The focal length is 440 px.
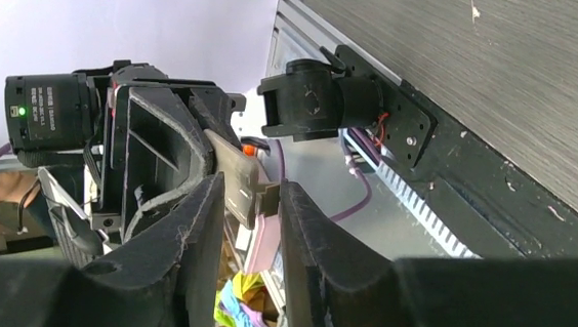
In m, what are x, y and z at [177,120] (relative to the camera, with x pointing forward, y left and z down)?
(0.192, 0.049, -0.019)

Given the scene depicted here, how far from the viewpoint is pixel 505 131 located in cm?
40.4

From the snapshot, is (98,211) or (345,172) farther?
(345,172)

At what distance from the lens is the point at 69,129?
0.291 metres

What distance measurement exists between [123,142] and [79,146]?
0.083 metres

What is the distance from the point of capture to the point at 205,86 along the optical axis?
0.238 m

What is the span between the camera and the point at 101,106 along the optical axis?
0.990 ft

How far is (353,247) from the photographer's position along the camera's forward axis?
87 millimetres

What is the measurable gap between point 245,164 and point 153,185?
10.7 centimetres

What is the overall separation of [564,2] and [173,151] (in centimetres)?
32.0

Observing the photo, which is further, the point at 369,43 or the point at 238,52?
the point at 238,52

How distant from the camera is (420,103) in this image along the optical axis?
1.614 feet

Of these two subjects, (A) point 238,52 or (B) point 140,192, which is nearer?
(B) point 140,192

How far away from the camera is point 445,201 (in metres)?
0.474

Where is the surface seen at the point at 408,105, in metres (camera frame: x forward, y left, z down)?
(0.499, -0.132, -0.065)

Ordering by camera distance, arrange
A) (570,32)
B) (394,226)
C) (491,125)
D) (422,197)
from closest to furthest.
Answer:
(570,32) → (491,125) → (422,197) → (394,226)

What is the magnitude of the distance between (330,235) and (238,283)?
2.799 metres

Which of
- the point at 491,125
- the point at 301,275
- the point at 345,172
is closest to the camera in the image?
the point at 301,275

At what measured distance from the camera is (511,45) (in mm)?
386

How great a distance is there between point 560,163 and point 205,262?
351 mm

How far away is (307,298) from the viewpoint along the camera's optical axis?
0.249 feet

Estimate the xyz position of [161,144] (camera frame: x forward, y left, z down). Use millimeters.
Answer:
(216, 64, -10)

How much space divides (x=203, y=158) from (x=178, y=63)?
0.615 metres
